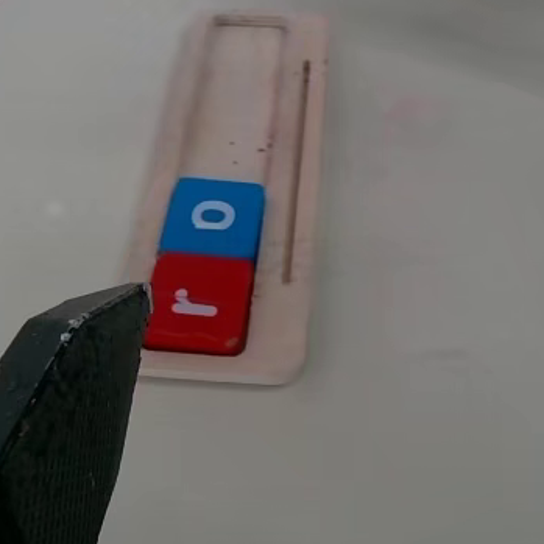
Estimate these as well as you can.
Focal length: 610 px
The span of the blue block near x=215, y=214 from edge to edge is 3 cm.
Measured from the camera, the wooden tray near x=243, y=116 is 23 cm away.
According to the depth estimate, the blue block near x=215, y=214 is 20 cm from the camera.
